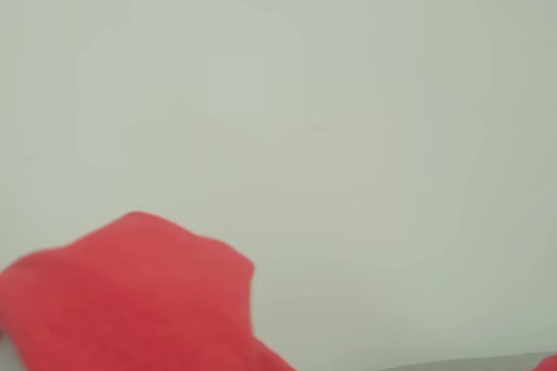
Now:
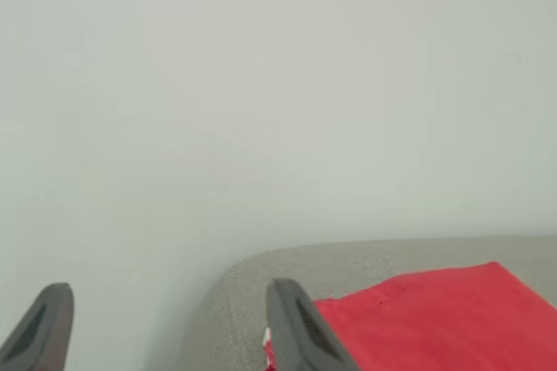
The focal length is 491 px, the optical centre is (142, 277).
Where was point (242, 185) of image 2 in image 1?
[356, 320]
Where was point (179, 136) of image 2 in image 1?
[302, 284]
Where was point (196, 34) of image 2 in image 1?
[310, 213]
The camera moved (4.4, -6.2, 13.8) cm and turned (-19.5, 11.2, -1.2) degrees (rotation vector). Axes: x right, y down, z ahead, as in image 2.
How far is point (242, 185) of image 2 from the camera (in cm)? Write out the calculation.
Same point in image 1: (356, 320)
Lens distortion: small
With the camera's turn undone = (356, 320) rotated by (19.5, -11.2, 1.2) degrees = (254, 156)
Parallax in y = 156 - 185 = -29 px
Pixels from centre = 156 - 277 = -121 px
Depth = (focal length * move down - pixels from centre * move ahead) / parallax = (491 * (-6.2) - (-121) * 13.8) / (-29) = (-3044.2 - (-1669.8)) / (-29) = -1374.4 / (-29) = 47.4 cm
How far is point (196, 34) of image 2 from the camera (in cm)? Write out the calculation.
Same point in image 1: (310, 213)
Lens distortion: small
With the camera's turn undone = (310, 213) rotated by (19.5, -11.2, 1.2) degrees = (223, 38)
Parallax in x = 223 - 196 = 27 px
Pixels from centre = 223 - 142 = 81 px
Depth = (focal length * move right - pixels from centre * move ahead) / parallax = (491 * 4.4 - 81 * 13.8) / 27 = (2160.4 - 1117.8) / 27 = 1042.6 / 27 = 38.6 cm
